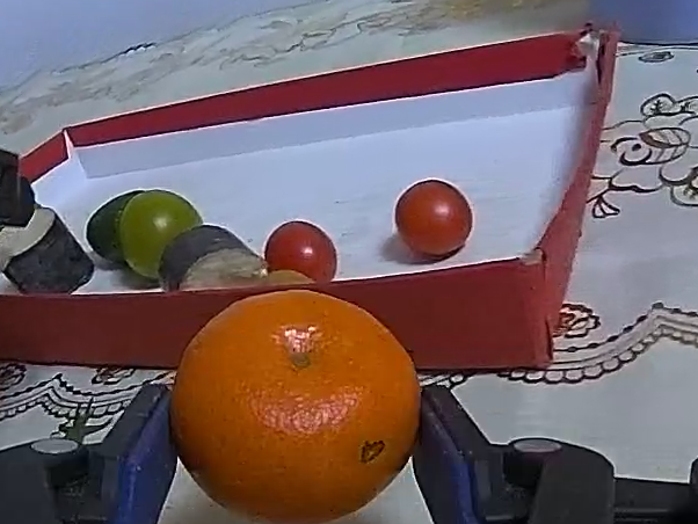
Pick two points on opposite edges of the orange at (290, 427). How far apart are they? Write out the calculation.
Actual size ≈ 3.5 cm
Edge pixels: (272, 519), (318, 292)
Size in the image = √((318 − 272)² + (519 − 292)²) = 232 px
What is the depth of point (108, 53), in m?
1.171
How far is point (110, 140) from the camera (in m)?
0.503
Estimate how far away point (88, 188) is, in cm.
49.8
